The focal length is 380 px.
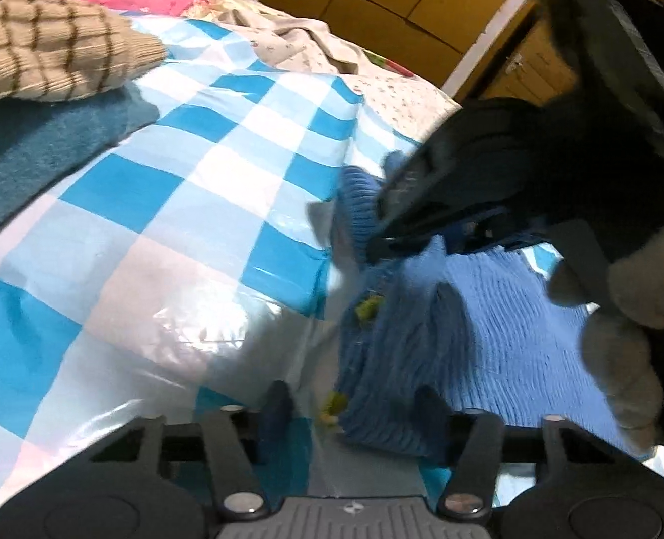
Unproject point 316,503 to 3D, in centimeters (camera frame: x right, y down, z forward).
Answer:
(-0.3, 4.1, 5.7)

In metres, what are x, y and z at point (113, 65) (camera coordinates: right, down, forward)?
(-0.113, -0.107, 0.147)

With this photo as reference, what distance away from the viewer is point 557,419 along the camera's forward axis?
8.2 centimetres

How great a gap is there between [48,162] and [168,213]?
0.239ft

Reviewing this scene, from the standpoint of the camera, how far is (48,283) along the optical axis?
0.12 metres

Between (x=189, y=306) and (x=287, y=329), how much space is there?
0.05 m

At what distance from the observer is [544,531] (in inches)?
1.66

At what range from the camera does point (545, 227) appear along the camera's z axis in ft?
0.39

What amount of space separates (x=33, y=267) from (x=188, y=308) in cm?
7.5

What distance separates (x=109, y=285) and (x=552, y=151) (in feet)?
0.56

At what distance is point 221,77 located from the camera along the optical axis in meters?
0.34

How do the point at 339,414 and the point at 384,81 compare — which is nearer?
the point at 339,414

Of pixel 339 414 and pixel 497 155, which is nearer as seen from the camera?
pixel 497 155

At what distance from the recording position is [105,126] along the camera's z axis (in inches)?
6.86

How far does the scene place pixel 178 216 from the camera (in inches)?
7.26

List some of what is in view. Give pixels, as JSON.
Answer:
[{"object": "teal garment", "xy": [22, 156]}, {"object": "beige striped sweater", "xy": [31, 56]}]

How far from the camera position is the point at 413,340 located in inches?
6.83

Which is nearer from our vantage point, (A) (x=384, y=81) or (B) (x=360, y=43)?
(A) (x=384, y=81)
